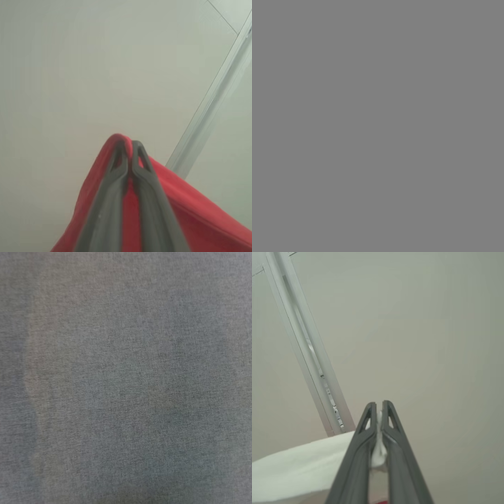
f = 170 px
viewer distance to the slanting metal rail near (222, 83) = 478 mm
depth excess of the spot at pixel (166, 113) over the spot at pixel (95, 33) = 62 mm
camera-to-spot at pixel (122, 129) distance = 396 mm
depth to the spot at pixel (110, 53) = 375 mm
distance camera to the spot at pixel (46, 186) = 353 mm
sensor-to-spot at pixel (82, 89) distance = 365 mm
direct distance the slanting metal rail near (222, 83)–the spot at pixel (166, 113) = 200 mm
